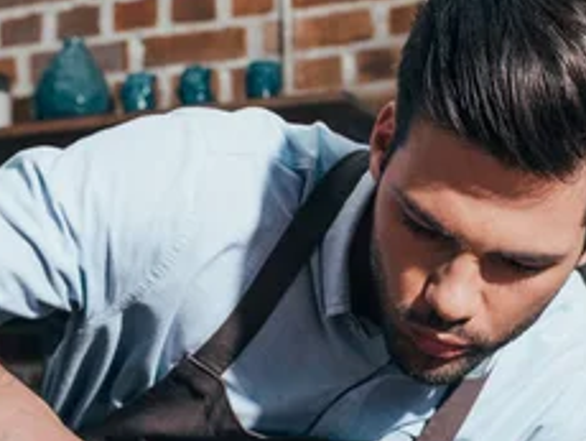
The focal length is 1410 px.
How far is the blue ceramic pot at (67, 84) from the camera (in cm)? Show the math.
Endpoints: (72, 37), (72, 118)
Physical span ~ 18.2 cm
Span in pixels = 118 - 37 = 81 px
Depth = focal length * physical span / span in pixels = 1410 * 18.2 / 81 = 316.8 cm
